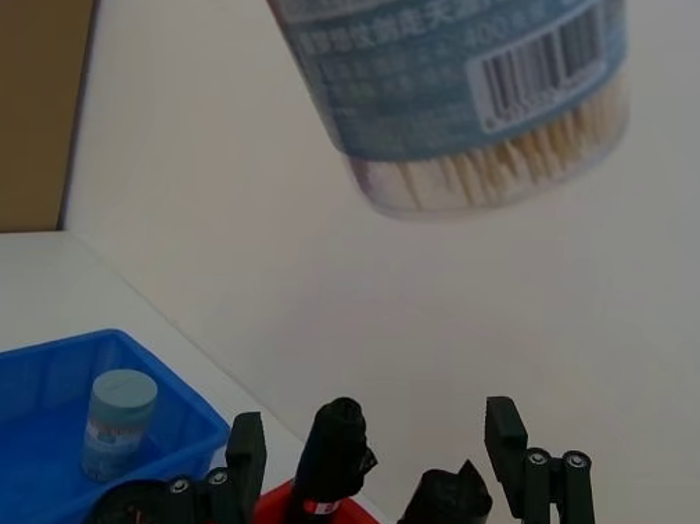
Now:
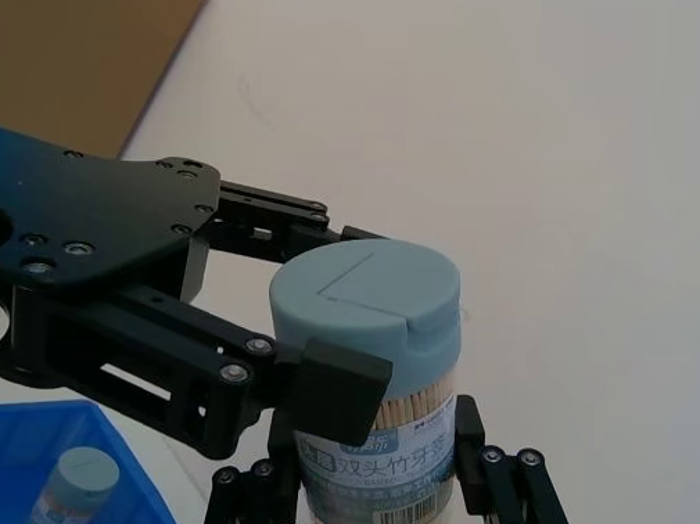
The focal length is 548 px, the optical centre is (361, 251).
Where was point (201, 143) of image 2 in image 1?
[159, 46]
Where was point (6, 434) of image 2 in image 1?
[40, 374]
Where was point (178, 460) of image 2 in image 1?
[222, 370]
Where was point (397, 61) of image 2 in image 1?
out of view
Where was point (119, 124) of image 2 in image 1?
[71, 49]
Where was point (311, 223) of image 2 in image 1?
moved
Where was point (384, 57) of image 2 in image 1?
out of view
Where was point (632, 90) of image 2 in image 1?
out of view
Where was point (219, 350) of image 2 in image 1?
on the gripper
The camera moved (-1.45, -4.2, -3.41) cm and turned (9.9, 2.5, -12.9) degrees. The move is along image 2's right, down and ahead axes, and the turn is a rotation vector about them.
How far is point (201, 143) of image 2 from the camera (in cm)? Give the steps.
Same point in image 1: (159, 46)
Lens distortion: small
With the camera's turn undone = (159, 46) rotated by (-9.9, -2.5, 12.9) degrees = (182, 105)
Parallax in y = 105 - 143 = -38 px
Pixels from centre = 105 - 251 = -146 px
Depth = (focal length · move down - pixels from centre · move ahead) / parallax = (548 · (-4.2) - (-146) · (-3.41)) / (-38) = (-2301.6 - 497.86) / (-38) = -2799.46 / (-38) = 73.7 cm
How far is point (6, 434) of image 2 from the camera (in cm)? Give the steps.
Same point in image 1: (40, 374)
Lens distortion: small
With the camera's turn undone = (40, 374) rotated by (-9.9, -2.5, 12.9) degrees = (-40, 397)
Parallax in x = -40 - 6 = -46 px
Pixels from centre = -40 - 361 = -401 px
Depth = (focal length · move right - pixels from centre · move ahead) / parallax = (548 · (-1.45) - (-401) · (-3.41)) / (-46) = (-794.6 - 1367.41) / (-46) = -2162.01 / (-46) = 47.0 cm
